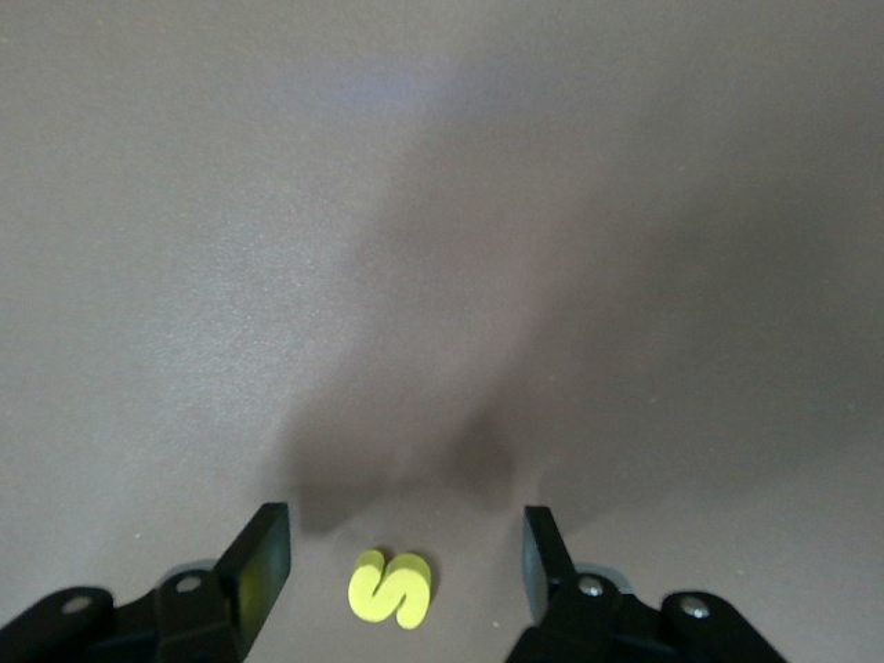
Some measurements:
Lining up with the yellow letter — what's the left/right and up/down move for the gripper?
0.3 inches to the left, then 0.7 inches down
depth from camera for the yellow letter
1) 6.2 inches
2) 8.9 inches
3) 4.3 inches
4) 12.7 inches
1) 6.2 inches
